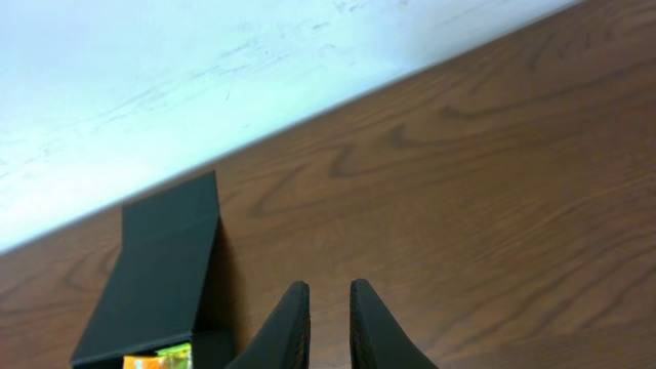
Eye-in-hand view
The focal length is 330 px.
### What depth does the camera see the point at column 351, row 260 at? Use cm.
Looks like 42.9 centimetres.

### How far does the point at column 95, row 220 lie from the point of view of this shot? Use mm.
615 millimetres, roughly.

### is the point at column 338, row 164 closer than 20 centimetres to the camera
No.

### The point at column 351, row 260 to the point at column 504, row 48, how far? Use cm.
It's about 34.4 centimetres.

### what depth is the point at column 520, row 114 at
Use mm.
Roughly 406 millimetres.

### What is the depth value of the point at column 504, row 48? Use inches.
I'd estimate 17.1 inches.

